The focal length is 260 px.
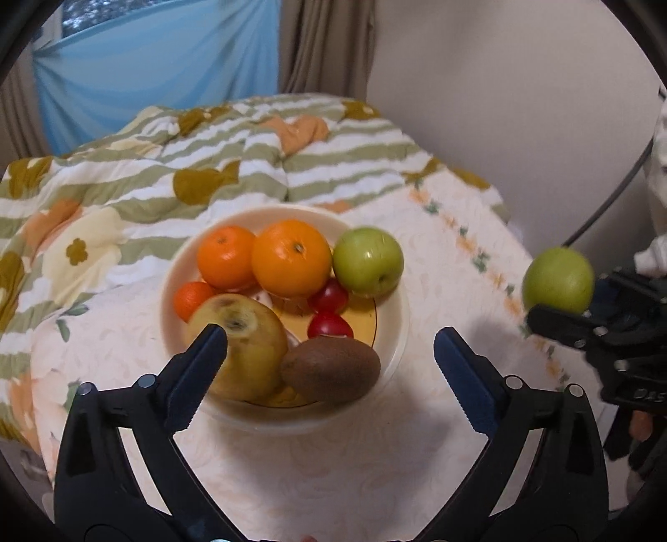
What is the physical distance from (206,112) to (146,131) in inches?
10.11

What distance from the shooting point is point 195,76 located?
0.909m

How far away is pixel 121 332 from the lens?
0.572 ft

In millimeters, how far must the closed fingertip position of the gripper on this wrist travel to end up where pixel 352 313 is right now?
88

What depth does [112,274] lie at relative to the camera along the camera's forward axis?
39.3 centimetres

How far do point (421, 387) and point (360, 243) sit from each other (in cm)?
13.2

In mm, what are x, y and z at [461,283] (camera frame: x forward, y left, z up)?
(256, -143, -31)

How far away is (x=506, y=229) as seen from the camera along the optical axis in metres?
0.306

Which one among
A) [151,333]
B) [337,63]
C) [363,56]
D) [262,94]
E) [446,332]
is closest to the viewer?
[446,332]

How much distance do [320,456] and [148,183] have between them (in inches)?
26.69

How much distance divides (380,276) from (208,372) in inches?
5.10

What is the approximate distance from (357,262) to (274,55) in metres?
1.358

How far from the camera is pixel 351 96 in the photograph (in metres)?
1.206

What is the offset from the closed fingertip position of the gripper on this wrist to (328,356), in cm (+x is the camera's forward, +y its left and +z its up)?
(0.5, 0.2, -2.2)

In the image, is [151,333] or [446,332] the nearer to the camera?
[446,332]

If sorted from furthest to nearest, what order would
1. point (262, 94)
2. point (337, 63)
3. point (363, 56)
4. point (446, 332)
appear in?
point (262, 94) → point (337, 63) → point (363, 56) → point (446, 332)

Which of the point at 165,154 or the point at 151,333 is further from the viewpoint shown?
the point at 165,154

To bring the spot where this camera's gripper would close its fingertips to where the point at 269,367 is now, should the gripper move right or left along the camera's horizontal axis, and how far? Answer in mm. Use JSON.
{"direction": "left", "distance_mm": 37}

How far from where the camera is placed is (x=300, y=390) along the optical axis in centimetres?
13.6

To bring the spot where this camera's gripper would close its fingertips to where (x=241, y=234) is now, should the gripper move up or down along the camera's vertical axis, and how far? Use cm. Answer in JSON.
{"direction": "up", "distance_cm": 5.1}

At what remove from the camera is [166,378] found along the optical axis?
0.216 feet

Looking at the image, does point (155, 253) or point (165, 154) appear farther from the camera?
point (165, 154)

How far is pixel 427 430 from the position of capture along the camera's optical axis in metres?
0.161

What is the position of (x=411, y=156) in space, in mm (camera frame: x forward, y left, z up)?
(744, -252, 309)

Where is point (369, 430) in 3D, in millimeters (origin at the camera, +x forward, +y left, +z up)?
(161, -29, -134)

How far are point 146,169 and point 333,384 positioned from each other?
724 millimetres

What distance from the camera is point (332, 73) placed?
111.3 cm
